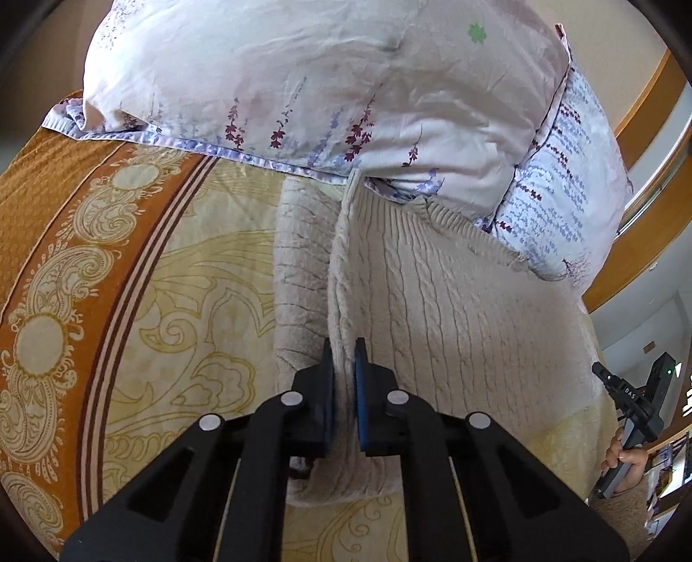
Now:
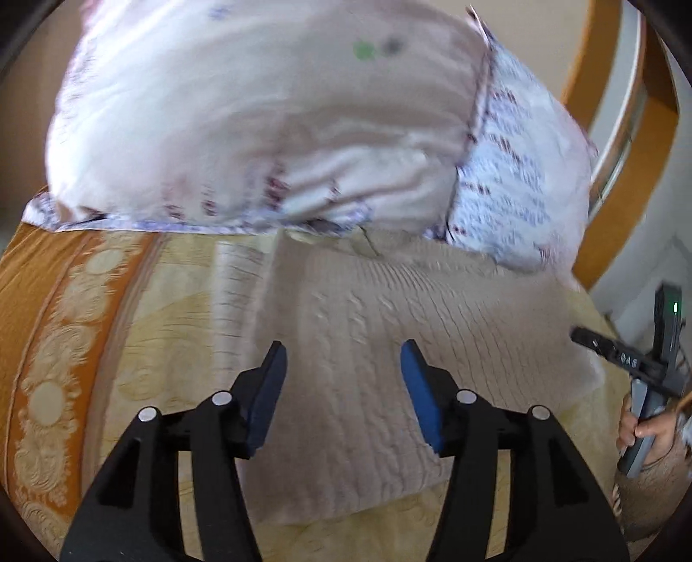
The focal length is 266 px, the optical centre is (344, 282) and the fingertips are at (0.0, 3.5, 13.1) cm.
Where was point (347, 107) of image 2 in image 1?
[447, 79]
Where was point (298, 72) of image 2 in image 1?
[413, 27]
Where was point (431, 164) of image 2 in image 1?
[499, 158]
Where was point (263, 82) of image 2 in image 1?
[376, 24]
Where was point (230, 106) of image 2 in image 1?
[336, 37]
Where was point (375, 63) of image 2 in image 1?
[481, 47]
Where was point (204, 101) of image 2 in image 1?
[306, 22]
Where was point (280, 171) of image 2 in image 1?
[368, 121]
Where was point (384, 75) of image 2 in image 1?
[485, 61]
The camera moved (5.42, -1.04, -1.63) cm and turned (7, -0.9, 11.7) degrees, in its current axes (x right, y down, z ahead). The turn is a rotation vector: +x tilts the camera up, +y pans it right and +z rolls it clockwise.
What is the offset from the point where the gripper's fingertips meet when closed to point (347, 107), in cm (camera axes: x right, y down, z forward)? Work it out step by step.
Same point in image 1: (447, 79)
Lens distortion: too large to triangulate
Depth: about 20.3 cm
Right of the camera: about 0.3 cm
Down from the camera: about -15.8 cm
Offset = (right, down, depth) - fingertips = (0.3, -15.8, 20.3) - (0.0, 3.5, 13.1) = (0.3, -19.3, 7.2) cm
Would the fingertips close on that exact spot? no
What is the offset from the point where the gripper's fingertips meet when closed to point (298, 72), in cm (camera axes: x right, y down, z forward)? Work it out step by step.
Same point in image 1: (413, 27)
Lens distortion: too large to triangulate
Depth: about 16.4 cm
Right of the camera: about -3.8 cm
Down from the camera: about -17.0 cm
Offset = (right, down, depth) - fingertips = (-3.8, -17.0, 16.4) - (0.0, 3.5, 13.1) = (-3.8, -20.5, 3.3) cm
Would the fingertips close on that exact spot? no
